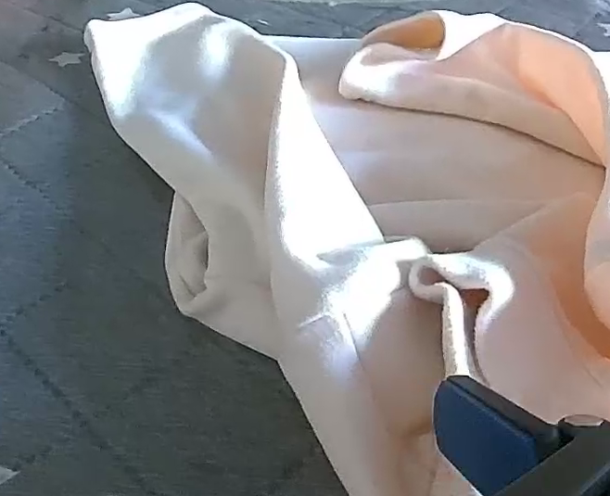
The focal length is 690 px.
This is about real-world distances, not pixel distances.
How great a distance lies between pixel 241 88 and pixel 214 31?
64 millimetres

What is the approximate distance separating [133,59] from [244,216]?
0.490 feet

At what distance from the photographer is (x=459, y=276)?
18.6cm

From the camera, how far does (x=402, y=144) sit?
11.48 inches

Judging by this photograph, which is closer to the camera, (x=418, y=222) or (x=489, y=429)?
(x=489, y=429)

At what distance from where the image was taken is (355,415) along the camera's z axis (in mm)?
176

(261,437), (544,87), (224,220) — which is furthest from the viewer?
(544,87)

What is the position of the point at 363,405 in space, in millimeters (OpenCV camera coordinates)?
(16, 41, 177)

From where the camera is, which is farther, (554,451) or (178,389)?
(178,389)

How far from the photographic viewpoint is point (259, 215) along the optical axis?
0.227m

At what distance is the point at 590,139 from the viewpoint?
277 millimetres

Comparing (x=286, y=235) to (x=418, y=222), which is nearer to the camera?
(x=286, y=235)

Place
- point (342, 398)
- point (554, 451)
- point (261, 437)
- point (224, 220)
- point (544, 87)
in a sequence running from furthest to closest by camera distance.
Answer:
point (544, 87) > point (224, 220) > point (261, 437) > point (342, 398) > point (554, 451)

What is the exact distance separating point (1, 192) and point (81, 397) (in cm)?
11.9

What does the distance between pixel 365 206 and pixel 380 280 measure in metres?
0.057

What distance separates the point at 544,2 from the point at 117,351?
364mm

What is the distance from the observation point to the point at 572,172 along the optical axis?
281 millimetres

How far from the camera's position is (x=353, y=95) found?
309mm

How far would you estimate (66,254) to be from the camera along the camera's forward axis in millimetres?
251

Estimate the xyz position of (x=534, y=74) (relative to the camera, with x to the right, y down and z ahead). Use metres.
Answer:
(0.112, -0.081, 0.311)

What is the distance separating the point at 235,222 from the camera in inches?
9.04

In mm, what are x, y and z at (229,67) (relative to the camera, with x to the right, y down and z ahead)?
(-35, -85, 316)
